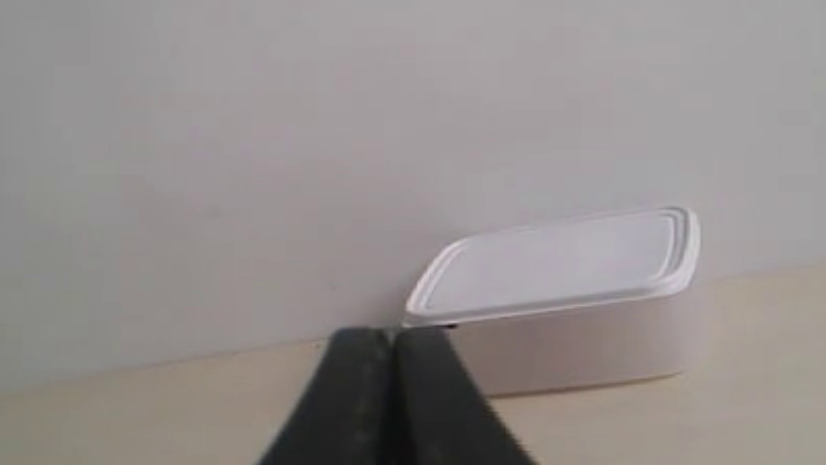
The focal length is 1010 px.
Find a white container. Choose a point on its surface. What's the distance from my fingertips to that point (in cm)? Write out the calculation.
Where the fingertips would meet: pixel (394, 403), depth ≈ 12.0 cm
White container: pixel (570, 303), depth ≈ 62.7 cm
Forward = object depth − fingertip depth = 62.7 − 12.0 = 50.7 cm
Right of the fingertips ≈ 11.6 cm
Down from the fingertips ≈ 8.1 cm
Straight-line distance = √(forward² + right² + down²) = √(50.7² + 11.6² + 8.1²) = 52.6 cm
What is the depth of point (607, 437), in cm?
59.0
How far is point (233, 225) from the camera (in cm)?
85.1
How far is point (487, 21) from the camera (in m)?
0.74
